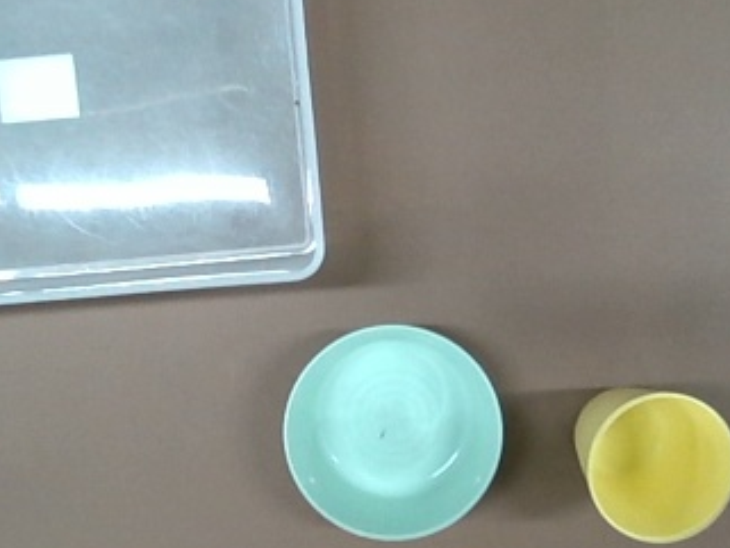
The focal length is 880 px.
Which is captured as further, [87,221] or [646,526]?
[87,221]

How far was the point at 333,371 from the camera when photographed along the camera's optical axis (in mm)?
515

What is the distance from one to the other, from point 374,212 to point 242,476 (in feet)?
0.574

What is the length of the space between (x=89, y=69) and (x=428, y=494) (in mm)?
312

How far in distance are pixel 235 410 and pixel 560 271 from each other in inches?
8.19

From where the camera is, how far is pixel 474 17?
51.0 cm

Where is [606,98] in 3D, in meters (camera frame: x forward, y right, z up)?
(0.509, 0.139, 0.100)

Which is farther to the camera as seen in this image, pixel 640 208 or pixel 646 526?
pixel 640 208

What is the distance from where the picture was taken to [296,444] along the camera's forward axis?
0.501 meters

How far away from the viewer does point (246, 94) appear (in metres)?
0.515

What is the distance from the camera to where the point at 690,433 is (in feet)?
1.545

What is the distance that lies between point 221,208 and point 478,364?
17.3 centimetres

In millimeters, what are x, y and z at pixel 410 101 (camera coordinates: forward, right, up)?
(513, 27, 98)

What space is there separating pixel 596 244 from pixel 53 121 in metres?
0.321

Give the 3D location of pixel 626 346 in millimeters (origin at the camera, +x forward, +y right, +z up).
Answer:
(513, 155, -43)

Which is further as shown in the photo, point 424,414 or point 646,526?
point 424,414

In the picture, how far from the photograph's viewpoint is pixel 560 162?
51.1cm

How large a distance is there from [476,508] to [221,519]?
0.153 metres

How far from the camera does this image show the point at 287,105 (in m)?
0.515

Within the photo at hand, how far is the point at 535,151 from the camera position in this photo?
20.13 inches

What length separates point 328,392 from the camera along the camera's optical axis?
0.518 m
